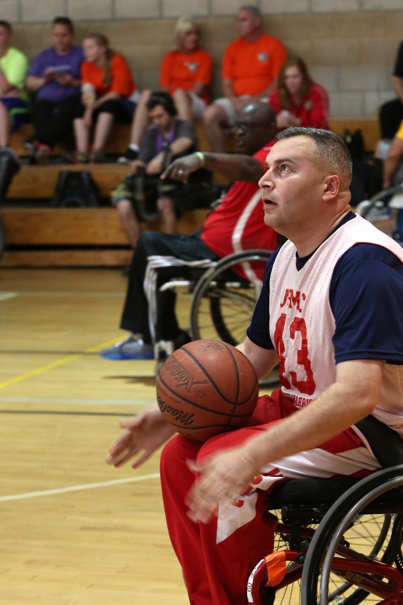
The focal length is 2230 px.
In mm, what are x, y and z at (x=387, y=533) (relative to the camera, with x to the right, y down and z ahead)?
(416, 517, 4982)

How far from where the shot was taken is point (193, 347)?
4.59m

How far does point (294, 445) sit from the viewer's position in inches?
149

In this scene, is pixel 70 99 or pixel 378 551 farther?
pixel 70 99

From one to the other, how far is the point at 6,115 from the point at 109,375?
8.79m

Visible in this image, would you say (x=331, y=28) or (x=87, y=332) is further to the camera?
(x=331, y=28)

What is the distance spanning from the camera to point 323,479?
4071 mm

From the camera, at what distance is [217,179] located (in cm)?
1772

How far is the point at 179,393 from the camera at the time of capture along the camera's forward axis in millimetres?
4306

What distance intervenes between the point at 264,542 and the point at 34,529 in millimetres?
2443

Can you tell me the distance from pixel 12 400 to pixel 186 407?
17.9 ft

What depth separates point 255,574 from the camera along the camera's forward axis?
3.95m

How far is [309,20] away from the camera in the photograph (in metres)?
18.4

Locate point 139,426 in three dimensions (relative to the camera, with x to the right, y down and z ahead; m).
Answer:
(-0.13, 0.25, 4.56)

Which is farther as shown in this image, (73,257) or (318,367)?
(73,257)

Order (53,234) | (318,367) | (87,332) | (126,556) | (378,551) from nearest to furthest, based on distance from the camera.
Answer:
(318,367) < (378,551) < (126,556) < (87,332) < (53,234)

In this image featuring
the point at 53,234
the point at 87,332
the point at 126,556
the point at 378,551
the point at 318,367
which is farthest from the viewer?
the point at 53,234

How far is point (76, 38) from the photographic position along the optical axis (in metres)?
19.7

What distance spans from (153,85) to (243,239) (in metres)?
9.78

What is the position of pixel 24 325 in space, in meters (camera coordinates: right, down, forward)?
(-1.04, 0.14, 13.15)

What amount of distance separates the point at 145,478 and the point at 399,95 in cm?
1013

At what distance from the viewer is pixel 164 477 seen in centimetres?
428

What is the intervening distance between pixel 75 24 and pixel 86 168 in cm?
212
